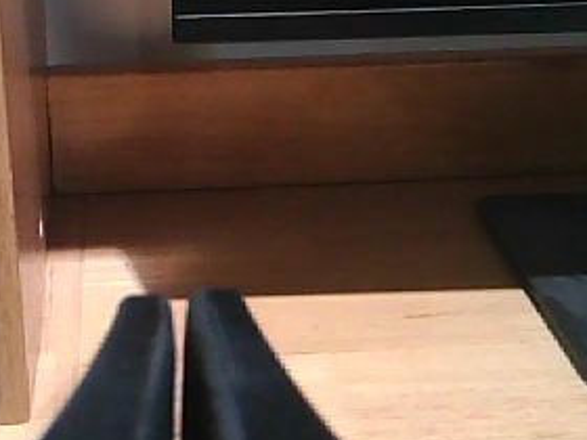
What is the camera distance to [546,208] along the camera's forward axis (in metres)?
0.642

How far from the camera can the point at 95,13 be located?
63.6 centimetres

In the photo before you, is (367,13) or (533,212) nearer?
(367,13)

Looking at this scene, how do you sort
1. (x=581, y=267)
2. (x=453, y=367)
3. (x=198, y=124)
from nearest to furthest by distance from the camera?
1. (x=453, y=367)
2. (x=581, y=267)
3. (x=198, y=124)

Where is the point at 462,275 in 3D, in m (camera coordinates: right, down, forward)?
(0.090, 0.030, 0.586)

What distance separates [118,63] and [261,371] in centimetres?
56.3

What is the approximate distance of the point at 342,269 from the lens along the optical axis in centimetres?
58.7

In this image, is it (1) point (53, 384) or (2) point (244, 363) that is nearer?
(2) point (244, 363)

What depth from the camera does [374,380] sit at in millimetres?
500

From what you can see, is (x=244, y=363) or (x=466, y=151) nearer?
(x=244, y=363)

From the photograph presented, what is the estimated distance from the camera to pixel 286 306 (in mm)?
552

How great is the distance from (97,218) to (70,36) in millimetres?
118

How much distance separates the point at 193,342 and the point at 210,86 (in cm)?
54.0

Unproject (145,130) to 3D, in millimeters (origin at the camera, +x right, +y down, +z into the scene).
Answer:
(-92, -55, 641)

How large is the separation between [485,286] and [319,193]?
13.3cm

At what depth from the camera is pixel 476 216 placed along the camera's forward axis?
64.5 cm

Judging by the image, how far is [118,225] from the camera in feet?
2.031

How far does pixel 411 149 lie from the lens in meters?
0.676

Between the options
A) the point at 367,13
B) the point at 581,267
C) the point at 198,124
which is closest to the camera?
the point at 367,13

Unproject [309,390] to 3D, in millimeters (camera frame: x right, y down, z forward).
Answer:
(6, 78, 490)

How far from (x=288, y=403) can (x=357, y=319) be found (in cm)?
45.4

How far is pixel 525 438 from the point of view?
1.532 feet

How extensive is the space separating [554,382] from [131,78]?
0.963ft
